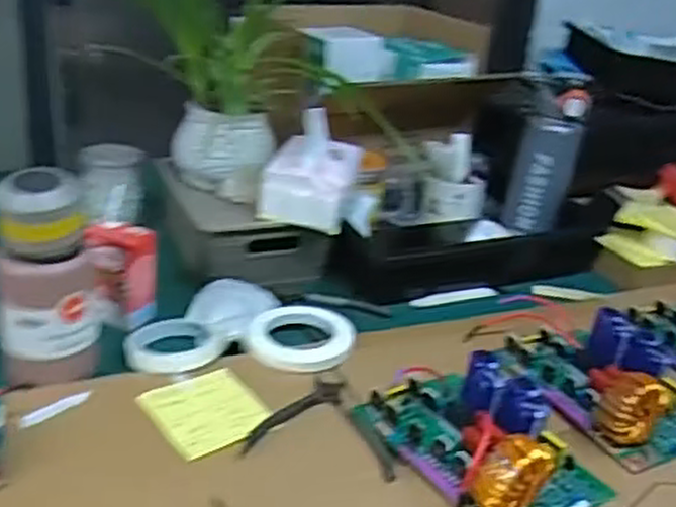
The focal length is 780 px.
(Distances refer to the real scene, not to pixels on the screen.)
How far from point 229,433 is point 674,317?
53.4 cm

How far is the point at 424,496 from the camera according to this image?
2.106 feet

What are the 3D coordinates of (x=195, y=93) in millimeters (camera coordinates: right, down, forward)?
(-178, -200, 968)

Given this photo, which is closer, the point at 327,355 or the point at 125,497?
the point at 125,497

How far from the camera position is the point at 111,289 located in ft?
2.705

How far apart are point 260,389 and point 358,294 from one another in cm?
22.5

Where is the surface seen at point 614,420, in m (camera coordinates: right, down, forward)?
(0.249, 0.150, 0.715)

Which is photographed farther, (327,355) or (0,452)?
(327,355)

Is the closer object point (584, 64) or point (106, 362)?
point (106, 362)

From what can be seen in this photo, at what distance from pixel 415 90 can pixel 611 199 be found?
0.335 metres

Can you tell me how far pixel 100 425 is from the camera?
0.682 meters

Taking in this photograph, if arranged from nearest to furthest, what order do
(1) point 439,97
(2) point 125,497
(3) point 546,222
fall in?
(2) point 125,497, (3) point 546,222, (1) point 439,97

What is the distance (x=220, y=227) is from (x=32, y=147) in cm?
51.1

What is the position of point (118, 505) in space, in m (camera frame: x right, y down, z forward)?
(-0.169, 0.194, 0.595)

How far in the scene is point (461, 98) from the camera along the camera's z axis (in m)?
1.219

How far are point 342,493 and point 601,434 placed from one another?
0.262 metres

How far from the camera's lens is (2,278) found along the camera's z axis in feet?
2.284

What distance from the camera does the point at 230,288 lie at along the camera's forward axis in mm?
891

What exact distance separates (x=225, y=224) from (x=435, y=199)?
1.108ft

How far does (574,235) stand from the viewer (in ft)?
3.406

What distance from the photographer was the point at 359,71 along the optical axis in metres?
1.195

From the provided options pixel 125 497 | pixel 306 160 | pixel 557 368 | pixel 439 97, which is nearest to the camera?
pixel 125 497

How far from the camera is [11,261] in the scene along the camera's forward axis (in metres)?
0.691
